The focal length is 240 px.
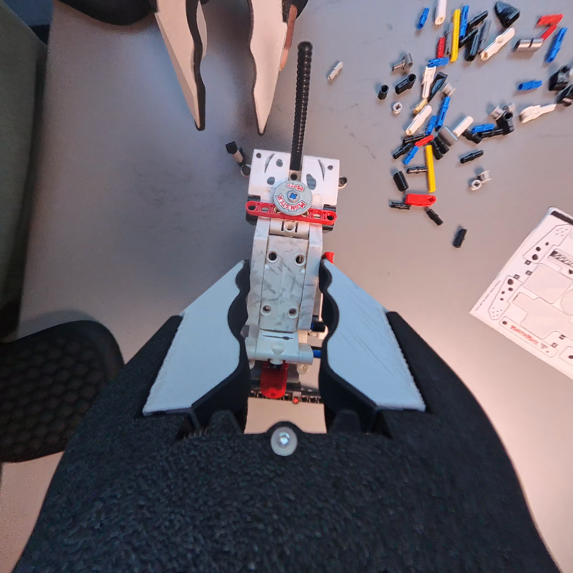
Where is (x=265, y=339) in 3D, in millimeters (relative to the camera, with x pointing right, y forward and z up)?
(-12, 142, -31)

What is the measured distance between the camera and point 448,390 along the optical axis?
6.6cm

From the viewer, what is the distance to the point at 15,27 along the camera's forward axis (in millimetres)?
236

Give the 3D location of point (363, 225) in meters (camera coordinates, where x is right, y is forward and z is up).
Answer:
(0.070, 0.220, 0.056)

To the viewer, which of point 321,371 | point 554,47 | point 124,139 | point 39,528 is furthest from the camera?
point 124,139

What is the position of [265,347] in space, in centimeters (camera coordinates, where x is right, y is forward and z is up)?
(-1.2, 13.9, -3.5)

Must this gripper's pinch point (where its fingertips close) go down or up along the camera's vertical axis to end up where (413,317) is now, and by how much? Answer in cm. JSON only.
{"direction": "down", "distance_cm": 4.2}

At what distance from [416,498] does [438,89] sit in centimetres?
28.1

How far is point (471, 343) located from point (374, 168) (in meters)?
0.176

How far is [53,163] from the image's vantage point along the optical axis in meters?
0.265

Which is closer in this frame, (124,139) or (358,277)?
(358,277)

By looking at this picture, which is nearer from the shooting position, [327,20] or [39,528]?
[39,528]

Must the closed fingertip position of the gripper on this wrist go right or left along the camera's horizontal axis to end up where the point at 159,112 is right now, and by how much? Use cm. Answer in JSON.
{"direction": "left", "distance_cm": 13.0}

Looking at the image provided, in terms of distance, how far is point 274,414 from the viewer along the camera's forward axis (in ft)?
0.772

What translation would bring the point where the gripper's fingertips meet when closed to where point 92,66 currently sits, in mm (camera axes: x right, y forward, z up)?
(-206, 103, 219)

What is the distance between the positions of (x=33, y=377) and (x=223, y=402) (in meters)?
0.312

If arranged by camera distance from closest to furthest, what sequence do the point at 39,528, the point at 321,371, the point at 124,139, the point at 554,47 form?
the point at 39,528
the point at 321,371
the point at 554,47
the point at 124,139

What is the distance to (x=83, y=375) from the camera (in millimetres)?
243

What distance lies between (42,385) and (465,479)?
1.173 feet

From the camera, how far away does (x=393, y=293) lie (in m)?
0.218

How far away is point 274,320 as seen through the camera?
143 millimetres

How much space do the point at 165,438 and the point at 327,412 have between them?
0.198 meters

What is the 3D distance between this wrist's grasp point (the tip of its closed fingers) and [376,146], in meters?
0.152

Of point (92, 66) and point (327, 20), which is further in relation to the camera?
point (92, 66)

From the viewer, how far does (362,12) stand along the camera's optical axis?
0.704 feet

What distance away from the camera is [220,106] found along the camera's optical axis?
9.32 inches

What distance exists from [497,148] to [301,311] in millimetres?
221
